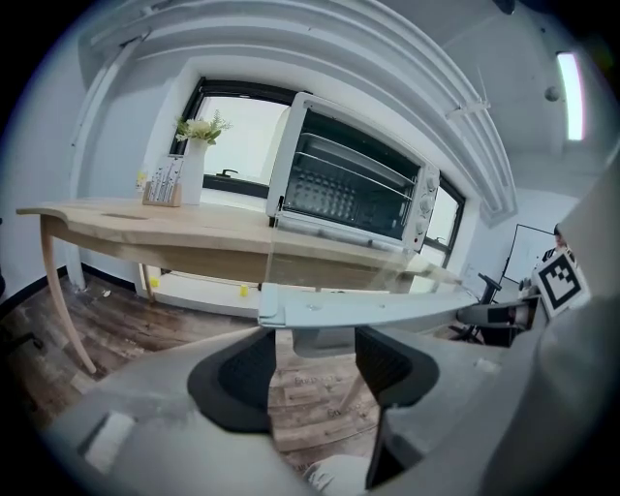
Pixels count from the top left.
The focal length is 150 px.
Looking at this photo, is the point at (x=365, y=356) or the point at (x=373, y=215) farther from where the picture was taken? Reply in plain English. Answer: The point at (x=373, y=215), it's more distant.
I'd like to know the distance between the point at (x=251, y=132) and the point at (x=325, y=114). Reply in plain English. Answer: Somewhere around 1084 mm.
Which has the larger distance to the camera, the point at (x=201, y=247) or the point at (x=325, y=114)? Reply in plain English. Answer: The point at (x=325, y=114), I'd say.
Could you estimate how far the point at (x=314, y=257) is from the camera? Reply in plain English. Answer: I'd say 186 mm.
